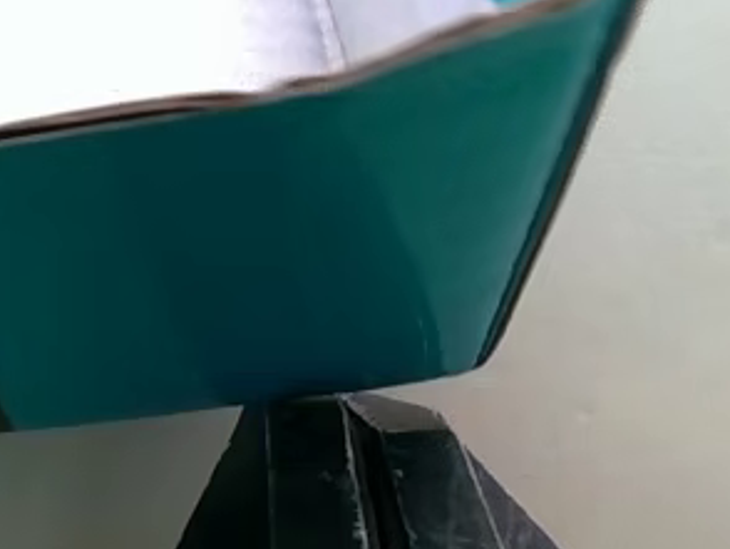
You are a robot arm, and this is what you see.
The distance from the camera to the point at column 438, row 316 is 71 mm.
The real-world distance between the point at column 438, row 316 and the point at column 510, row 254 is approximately 7 mm.
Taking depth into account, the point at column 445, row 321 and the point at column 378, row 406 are 12 mm apart.
